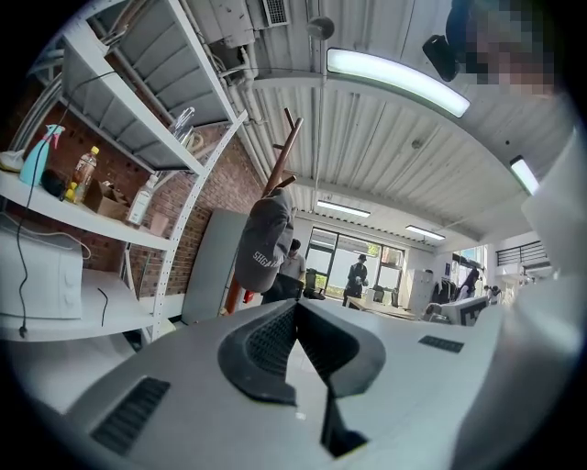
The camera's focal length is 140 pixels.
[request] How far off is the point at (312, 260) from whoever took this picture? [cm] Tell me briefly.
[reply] Around 450 cm.
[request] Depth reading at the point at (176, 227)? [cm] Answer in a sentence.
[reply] It's about 57 cm away.
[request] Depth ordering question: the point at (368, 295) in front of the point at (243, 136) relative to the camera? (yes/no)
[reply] No
